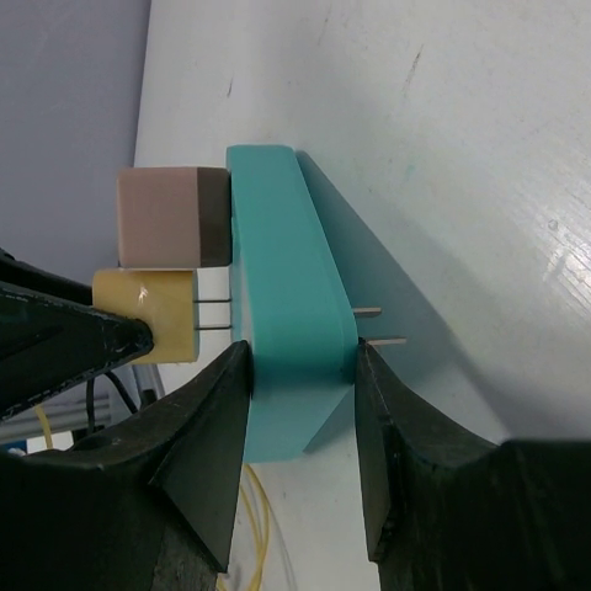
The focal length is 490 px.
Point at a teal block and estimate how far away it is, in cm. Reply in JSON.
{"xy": [292, 313], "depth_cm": 13.5}
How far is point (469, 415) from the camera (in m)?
0.149
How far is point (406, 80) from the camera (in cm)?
16.3
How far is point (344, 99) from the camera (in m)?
0.194
